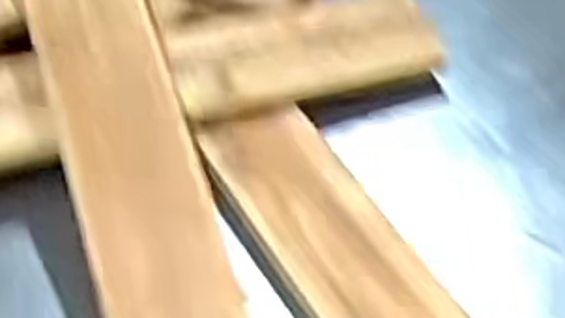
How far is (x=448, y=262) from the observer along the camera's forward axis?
0.877m

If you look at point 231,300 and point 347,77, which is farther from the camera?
point 347,77

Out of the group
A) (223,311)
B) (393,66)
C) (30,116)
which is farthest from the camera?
(393,66)

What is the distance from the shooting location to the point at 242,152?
0.749 metres

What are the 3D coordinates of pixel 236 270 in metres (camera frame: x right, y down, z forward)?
(-0.027, 0.065, 0.678)

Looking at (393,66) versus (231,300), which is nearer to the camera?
(231,300)

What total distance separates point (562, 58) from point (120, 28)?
1.082 ft

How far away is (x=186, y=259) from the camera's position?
672 millimetres

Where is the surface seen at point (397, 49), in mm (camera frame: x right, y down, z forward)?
(83, -79, 838)

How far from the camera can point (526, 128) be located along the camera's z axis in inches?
32.53

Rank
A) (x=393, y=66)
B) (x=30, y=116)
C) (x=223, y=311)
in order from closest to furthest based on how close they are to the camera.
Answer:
(x=223, y=311), (x=30, y=116), (x=393, y=66)

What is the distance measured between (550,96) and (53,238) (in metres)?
0.371

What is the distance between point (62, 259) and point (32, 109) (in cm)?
11.0

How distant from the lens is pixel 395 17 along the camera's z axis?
2.798 feet

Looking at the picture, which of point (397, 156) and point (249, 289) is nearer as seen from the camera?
point (249, 289)

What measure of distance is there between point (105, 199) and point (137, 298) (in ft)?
0.205

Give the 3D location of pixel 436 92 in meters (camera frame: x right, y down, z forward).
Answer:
(0.111, -0.048, 0.833)

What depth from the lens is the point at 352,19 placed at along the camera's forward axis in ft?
2.780

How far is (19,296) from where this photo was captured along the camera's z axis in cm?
68.8

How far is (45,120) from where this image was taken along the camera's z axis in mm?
748

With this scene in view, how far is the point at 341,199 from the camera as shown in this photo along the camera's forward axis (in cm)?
74.0

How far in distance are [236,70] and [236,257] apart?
0.169 metres

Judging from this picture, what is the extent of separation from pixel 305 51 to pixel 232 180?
13.9cm
